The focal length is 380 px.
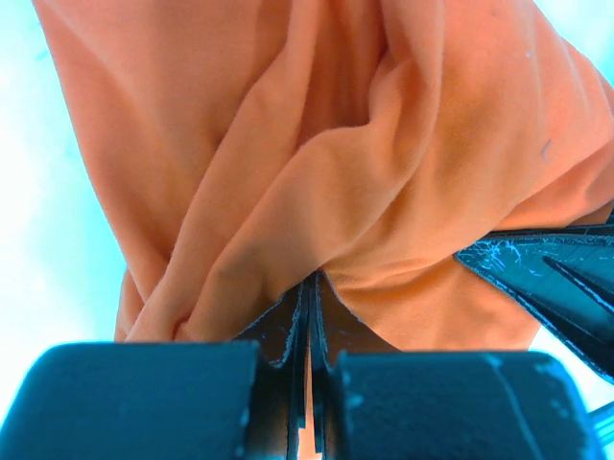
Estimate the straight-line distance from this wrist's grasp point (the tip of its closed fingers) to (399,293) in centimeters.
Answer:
3.9

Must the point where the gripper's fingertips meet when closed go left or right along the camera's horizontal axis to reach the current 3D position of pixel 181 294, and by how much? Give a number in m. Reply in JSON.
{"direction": "left", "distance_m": 0.038}

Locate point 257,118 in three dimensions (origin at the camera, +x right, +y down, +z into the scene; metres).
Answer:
(-0.016, -0.033, 0.108)

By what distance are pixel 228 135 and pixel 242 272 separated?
40 millimetres

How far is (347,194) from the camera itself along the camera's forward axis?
11.3 centimetres

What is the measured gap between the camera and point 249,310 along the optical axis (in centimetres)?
11.7

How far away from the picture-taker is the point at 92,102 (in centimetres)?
9.9

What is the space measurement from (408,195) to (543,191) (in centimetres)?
7.4

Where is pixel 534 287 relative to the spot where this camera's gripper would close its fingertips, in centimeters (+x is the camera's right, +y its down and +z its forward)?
(9.9, 0.6, 1.5)

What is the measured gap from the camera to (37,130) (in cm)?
9.8

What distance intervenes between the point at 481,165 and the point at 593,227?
64mm

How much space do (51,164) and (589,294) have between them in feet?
0.64

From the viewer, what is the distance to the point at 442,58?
0.11 meters

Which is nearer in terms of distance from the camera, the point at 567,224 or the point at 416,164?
the point at 416,164

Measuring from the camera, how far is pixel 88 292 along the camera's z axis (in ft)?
0.40

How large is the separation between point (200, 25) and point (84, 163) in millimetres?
49

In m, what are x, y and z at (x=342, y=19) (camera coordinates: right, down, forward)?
(0.009, -0.062, 0.108)

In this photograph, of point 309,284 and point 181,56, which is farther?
point 309,284

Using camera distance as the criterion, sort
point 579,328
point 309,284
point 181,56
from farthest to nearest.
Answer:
1. point 579,328
2. point 309,284
3. point 181,56

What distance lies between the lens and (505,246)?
0.16 metres

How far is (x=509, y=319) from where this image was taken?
0.583ft

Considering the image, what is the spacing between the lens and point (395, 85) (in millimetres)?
112

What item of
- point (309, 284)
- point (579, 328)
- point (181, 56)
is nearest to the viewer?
point (181, 56)

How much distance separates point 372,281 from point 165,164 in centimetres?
8.4

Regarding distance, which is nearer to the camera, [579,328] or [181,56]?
[181,56]

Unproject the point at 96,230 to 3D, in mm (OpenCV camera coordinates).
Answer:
(-67, 0, 116)

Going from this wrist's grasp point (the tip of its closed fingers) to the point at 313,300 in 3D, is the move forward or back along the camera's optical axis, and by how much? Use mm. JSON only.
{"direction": "back", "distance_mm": 39}
